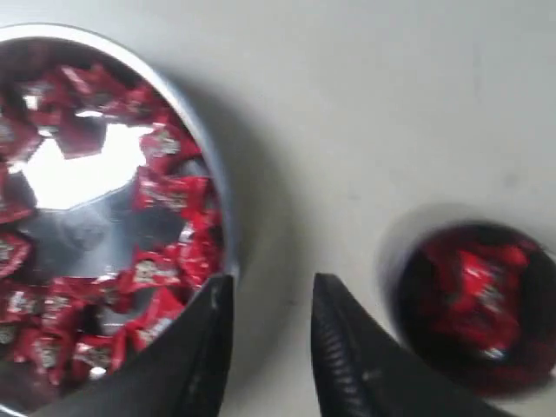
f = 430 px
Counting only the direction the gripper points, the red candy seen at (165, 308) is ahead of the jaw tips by 112 mm.
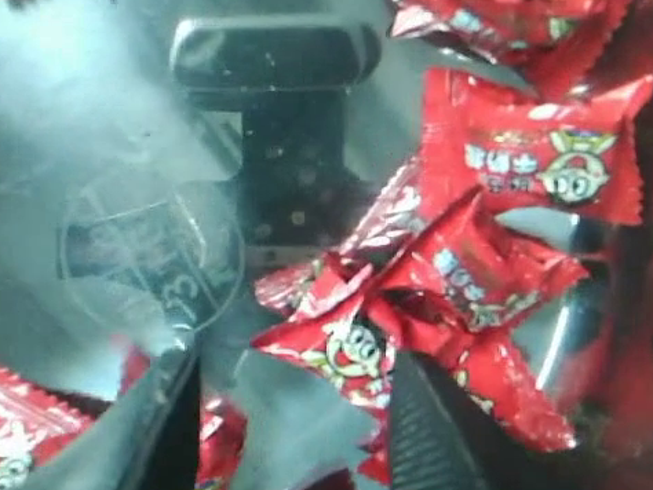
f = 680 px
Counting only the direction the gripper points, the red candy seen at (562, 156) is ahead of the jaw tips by 16 mm.
